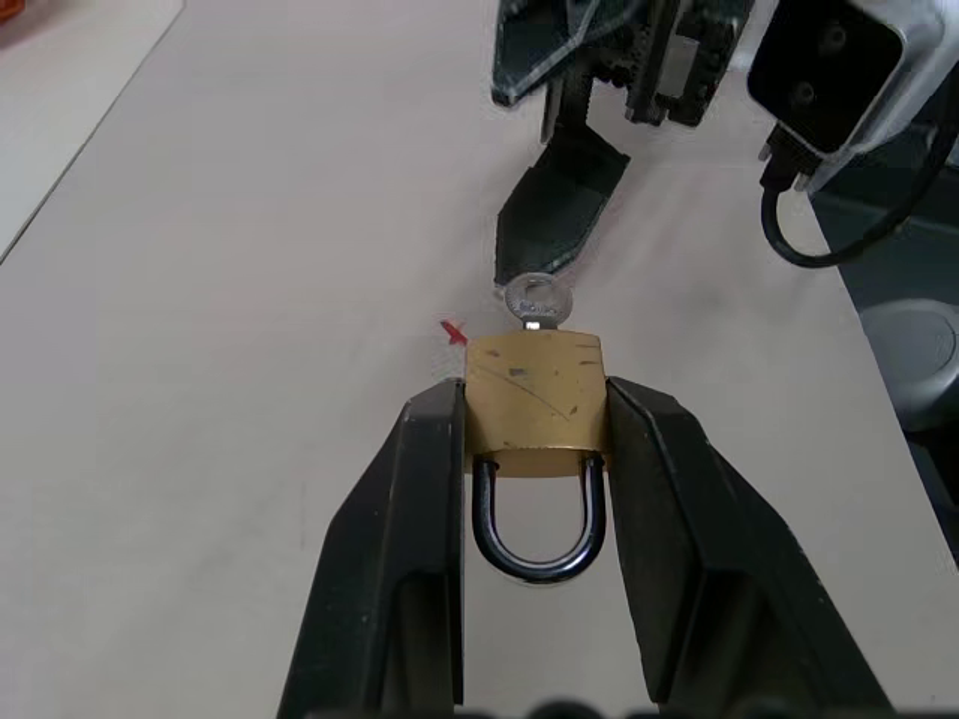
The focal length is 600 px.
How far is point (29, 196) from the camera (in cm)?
30.9
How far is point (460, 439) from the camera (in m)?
0.079
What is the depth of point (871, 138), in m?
0.154
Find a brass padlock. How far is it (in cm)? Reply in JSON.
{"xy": [534, 399], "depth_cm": 9.5}
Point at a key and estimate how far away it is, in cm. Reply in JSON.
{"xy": [531, 300], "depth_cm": 11.9}
